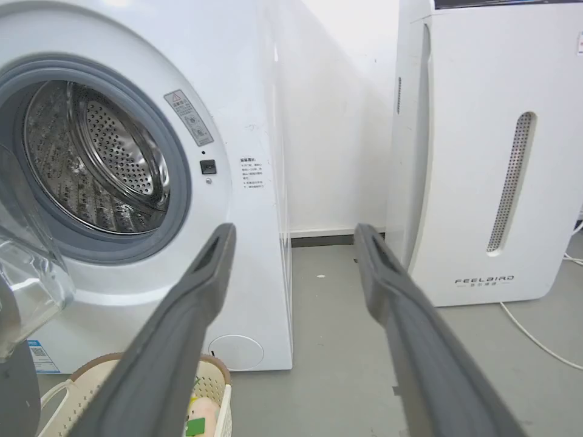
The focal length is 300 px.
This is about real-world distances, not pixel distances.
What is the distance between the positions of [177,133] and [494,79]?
1.720 feet

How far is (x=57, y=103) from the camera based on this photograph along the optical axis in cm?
65.6

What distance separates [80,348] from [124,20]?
25.01 inches

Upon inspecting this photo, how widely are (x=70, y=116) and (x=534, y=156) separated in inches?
39.75

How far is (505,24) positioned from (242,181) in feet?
1.586

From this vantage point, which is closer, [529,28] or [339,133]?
[529,28]

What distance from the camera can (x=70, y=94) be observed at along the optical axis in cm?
68.3

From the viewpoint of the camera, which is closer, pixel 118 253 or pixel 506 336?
pixel 118 253

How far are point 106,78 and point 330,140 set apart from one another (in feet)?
2.049

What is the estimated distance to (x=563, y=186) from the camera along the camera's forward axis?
58.8 cm

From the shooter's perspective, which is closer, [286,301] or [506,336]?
[286,301]

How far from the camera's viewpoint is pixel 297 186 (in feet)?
3.192

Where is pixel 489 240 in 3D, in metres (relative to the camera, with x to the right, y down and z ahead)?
(0.446, 0.048, 0.668)

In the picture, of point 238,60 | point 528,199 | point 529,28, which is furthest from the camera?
point 528,199

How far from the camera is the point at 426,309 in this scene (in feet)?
0.253

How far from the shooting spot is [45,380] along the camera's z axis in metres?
0.660

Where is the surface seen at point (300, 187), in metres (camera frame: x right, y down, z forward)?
(0.028, -0.104, 0.973)

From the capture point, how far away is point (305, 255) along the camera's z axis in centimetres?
105.1

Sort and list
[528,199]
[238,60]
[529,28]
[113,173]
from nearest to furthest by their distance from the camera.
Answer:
[238,60]
[529,28]
[528,199]
[113,173]

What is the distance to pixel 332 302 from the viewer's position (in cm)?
84.3

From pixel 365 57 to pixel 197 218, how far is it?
634mm

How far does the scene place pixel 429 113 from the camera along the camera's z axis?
54.6 cm

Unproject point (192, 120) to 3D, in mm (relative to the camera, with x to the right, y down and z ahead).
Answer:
(-139, -138, 415)
